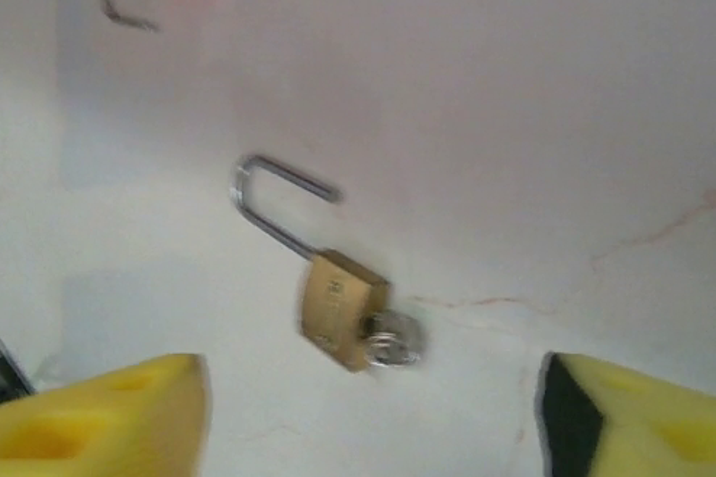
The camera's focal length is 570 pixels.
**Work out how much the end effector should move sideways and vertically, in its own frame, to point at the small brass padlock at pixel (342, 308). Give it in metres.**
left 0.010m / down 0.039m

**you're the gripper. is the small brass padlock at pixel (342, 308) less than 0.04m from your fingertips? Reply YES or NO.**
NO

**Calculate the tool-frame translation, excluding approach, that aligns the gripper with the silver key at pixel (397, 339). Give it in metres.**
right 0.007m / down 0.045m

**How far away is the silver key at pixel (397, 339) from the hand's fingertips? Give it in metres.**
~0.075m

